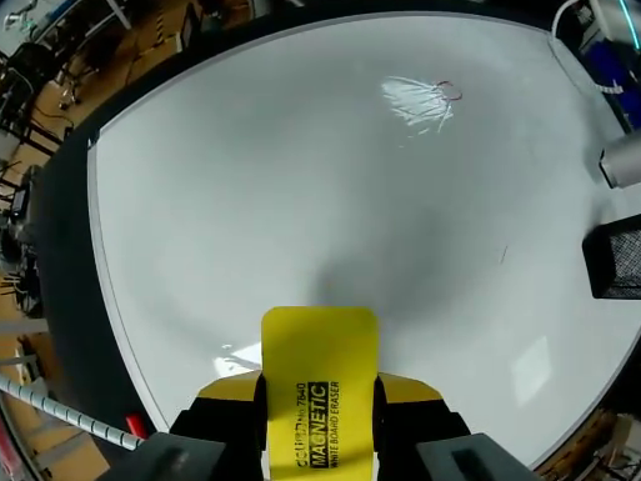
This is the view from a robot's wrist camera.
- Quick one: depth of the yellow eraser at pixel <316, 392>?
- 8.9cm
- Please compute the straight-line distance between pixel <164, 139> and the yellow eraser at pixel <316, 392>.
- 25.0cm
- Between pixel <495, 110> and pixel <123, 364>, which is at greater depth?
- pixel <495, 110>
- How far does the camera sit from pixel <283, 261>?
- 18.7cm
- the depth at pixel <164, 139>?
- 21.1cm
- what depth is pixel <198, 345> at
- 17.7cm
